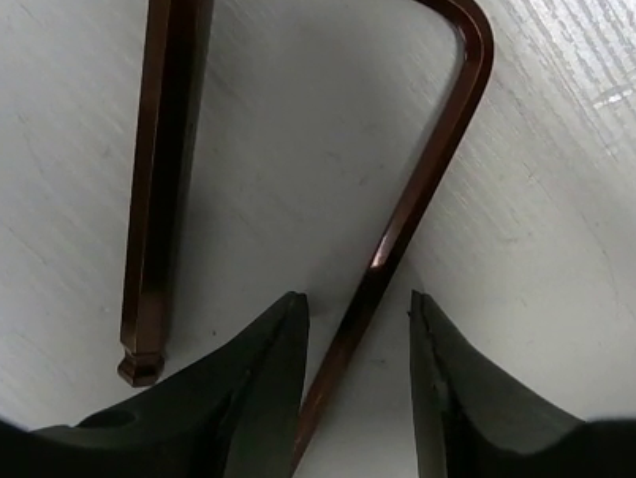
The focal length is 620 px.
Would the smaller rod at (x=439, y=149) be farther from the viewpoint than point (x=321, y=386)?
No.
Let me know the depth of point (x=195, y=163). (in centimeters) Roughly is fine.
14 centimeters or so.
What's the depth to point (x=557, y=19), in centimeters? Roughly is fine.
It's roughly 12 centimeters from the lens.
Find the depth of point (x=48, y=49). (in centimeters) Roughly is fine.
The depth is 13 centimeters.
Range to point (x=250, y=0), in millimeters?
Around 123 millimeters.
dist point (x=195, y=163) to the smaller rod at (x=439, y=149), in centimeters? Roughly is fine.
My estimate is 5 centimeters.
